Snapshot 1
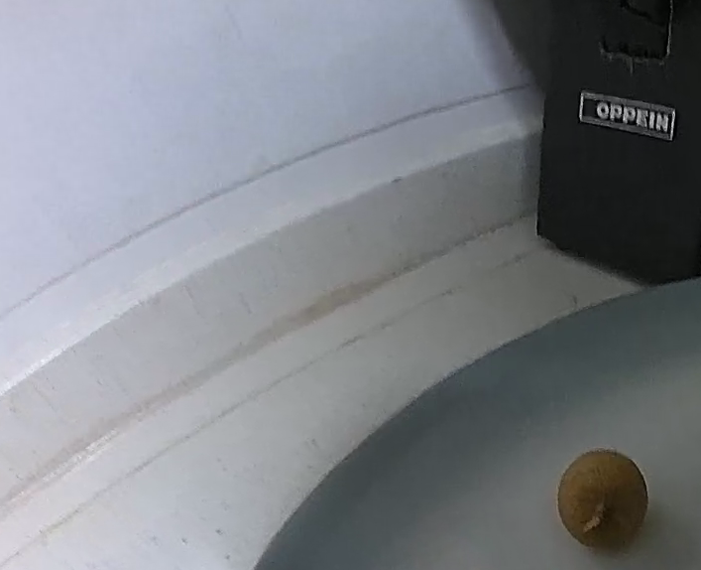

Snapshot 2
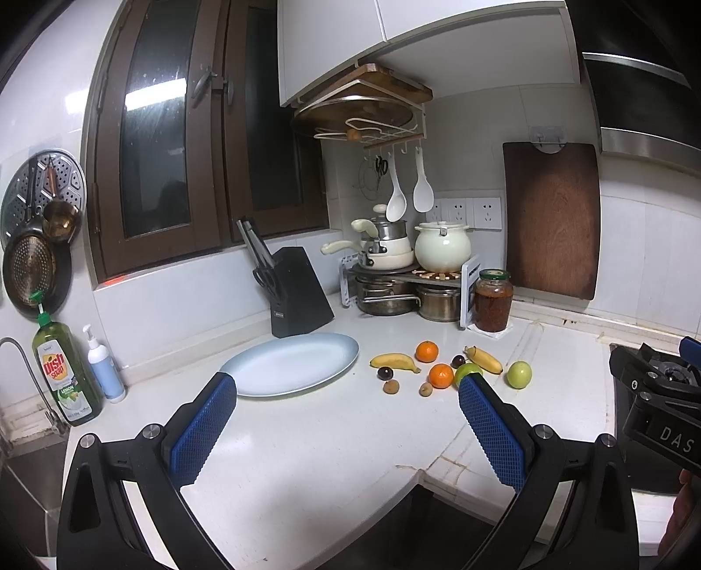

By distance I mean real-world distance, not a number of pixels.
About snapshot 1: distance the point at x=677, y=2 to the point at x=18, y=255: 244 mm
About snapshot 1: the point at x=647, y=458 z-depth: 148 mm
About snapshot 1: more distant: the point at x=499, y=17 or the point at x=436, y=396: the point at x=499, y=17
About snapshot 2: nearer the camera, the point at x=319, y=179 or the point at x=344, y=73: the point at x=344, y=73
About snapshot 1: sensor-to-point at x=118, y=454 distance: 221 mm
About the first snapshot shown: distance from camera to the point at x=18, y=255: 207 mm
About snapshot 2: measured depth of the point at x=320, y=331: 731 mm
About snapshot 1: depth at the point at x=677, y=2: 174 mm
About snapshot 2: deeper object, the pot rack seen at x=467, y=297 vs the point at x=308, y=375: the pot rack seen at x=467, y=297
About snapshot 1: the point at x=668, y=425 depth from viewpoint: 155 mm
